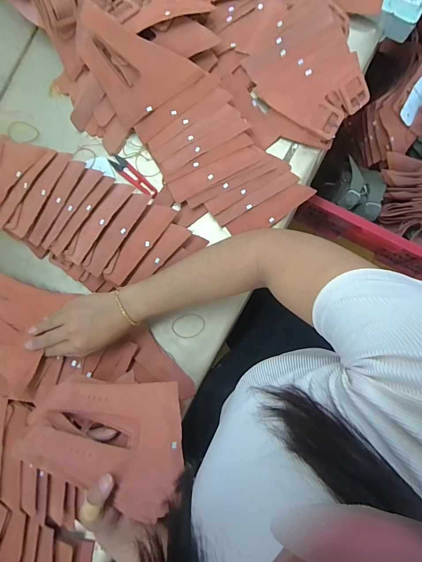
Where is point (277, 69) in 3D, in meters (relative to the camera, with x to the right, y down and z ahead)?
(0.104, -0.333, 0.531)

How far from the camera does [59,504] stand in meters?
0.49

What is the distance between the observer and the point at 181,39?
51.2 cm

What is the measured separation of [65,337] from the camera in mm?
451

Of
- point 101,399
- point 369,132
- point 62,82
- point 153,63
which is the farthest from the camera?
point 369,132

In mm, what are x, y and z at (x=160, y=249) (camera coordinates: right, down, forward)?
(-79, -49, 530)

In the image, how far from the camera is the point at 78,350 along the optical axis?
455 millimetres

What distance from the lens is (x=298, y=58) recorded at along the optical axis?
1.707 feet

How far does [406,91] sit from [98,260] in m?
0.70

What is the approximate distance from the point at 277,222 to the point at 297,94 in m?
0.20

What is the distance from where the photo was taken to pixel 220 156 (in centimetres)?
53.3

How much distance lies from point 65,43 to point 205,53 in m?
0.22

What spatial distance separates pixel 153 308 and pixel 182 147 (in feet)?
0.87

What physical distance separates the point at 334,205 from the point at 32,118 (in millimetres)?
597

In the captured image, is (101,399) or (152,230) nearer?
(101,399)

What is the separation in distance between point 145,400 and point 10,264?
36.6cm

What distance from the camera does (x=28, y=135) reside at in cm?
56.6

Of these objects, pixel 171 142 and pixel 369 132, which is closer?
pixel 171 142

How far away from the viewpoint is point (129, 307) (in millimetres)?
461

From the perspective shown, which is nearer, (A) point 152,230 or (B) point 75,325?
(B) point 75,325

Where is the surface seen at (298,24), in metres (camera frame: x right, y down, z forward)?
(0.136, -0.399, 0.527)

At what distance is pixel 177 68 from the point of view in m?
0.50

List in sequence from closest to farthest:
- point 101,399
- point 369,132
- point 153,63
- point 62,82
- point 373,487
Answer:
point 373,487 → point 101,399 → point 153,63 → point 62,82 → point 369,132
